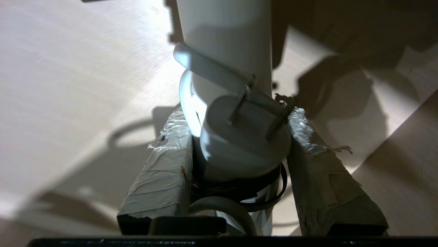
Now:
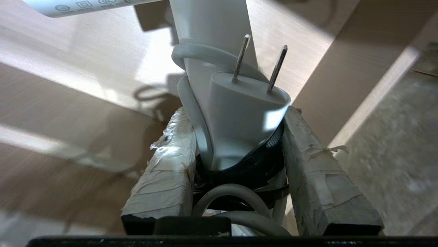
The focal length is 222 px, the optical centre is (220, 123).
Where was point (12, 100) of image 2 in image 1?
out of view
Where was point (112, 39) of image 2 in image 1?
out of view
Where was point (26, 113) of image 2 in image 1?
out of view
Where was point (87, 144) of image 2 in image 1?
out of view
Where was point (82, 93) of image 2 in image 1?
out of view
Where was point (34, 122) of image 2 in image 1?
out of view
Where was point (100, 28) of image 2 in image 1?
out of view
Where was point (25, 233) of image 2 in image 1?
out of view
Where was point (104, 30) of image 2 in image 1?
out of view
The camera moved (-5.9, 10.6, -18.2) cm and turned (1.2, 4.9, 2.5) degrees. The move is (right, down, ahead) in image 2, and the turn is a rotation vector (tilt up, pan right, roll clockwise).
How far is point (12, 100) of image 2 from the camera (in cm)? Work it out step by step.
Match in image 1: out of view, so can't triangulate
Depth by eye ≈ 24.6 cm
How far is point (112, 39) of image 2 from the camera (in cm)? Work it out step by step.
Match in image 1: out of view, so can't triangulate
Depth by eye ≈ 29.9 cm
